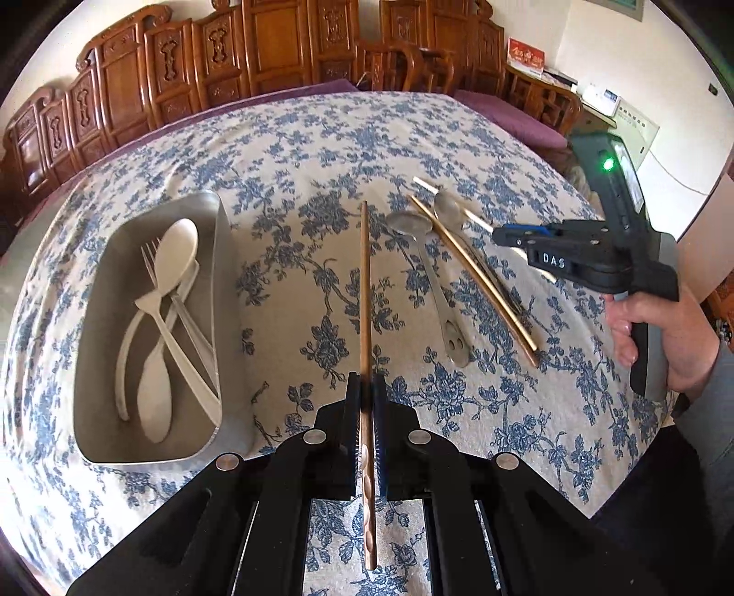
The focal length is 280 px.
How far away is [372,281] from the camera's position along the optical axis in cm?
22.1

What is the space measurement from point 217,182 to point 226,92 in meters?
0.979

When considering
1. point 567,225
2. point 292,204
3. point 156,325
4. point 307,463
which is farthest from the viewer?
point 292,204

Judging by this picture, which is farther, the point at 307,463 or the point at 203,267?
the point at 203,267

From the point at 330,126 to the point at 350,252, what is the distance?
296mm

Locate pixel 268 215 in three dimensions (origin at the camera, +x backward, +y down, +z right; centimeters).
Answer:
(-25.9, -9.7, -9.8)

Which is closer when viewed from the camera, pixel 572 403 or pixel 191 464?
pixel 191 464

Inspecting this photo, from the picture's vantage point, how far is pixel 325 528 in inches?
5.04

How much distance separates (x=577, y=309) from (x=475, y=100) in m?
1.122

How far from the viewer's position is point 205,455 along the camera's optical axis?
0.107 meters

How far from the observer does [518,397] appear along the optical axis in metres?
0.176

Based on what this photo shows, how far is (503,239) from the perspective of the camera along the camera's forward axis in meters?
0.242

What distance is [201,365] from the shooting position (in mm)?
175

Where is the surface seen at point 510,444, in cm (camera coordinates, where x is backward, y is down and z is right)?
(-15.8, 8.9, 9.7)

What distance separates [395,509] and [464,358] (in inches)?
4.42

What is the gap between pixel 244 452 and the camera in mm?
143

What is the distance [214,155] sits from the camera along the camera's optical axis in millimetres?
338

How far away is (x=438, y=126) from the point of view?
415 millimetres

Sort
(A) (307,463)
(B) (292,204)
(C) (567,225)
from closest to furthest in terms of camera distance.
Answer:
(A) (307,463), (C) (567,225), (B) (292,204)

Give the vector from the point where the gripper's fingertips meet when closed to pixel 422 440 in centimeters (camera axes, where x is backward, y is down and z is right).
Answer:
(5.7, 0.2, 1.6)

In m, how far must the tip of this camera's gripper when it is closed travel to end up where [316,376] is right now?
0.059

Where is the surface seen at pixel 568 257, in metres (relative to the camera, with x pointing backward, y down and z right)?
(-0.146, -0.035, 0.131)

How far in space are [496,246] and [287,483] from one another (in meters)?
0.267

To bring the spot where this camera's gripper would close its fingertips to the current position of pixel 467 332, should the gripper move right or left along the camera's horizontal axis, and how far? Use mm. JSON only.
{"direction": "right", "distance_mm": 75}

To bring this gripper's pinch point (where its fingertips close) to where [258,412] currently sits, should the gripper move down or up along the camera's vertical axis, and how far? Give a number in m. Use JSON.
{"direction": "down", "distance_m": 0.029}

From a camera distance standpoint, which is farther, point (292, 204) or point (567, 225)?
point (292, 204)

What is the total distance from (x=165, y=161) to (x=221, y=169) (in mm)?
164
